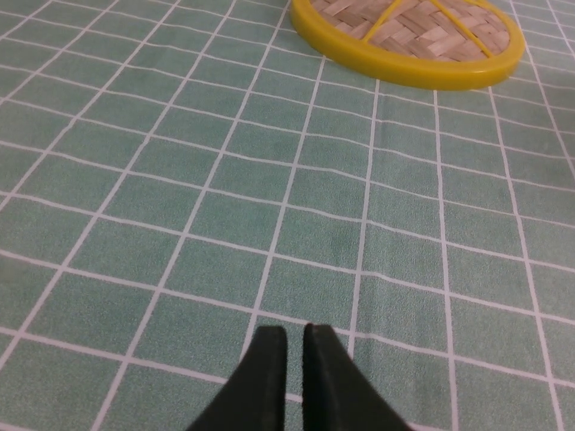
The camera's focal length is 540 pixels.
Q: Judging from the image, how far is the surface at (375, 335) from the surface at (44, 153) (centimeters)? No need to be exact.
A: Taking depth into account, the surface at (375, 335) and the surface at (44, 153) are 22 cm apart.
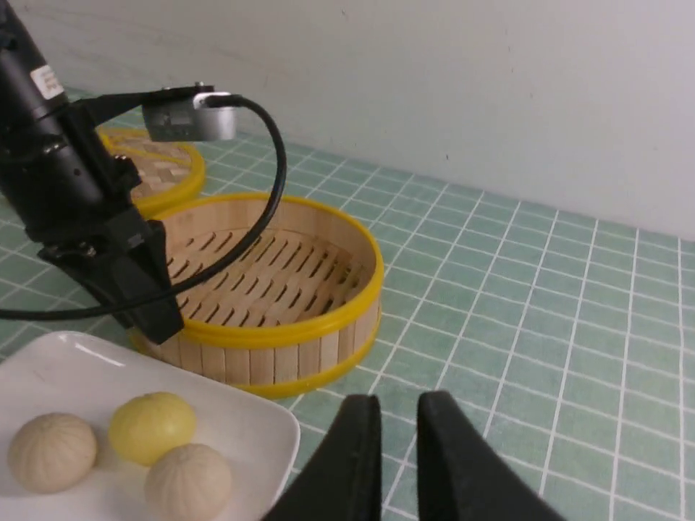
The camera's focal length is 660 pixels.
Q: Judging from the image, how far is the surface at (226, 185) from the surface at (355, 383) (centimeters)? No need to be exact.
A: Taking depth into account, the surface at (226, 185) and the surface at (355, 383) are 40 cm apart.
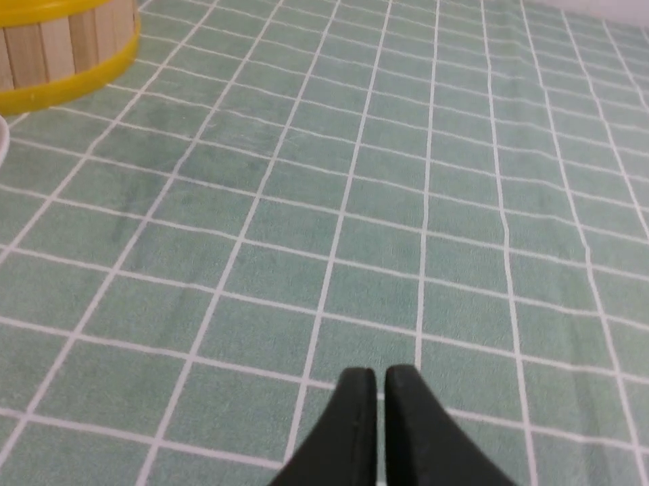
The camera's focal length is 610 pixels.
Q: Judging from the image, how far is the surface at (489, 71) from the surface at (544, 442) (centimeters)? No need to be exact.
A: Taking depth into account, the surface at (489, 71) and the surface at (544, 442) are 37 cm apart.
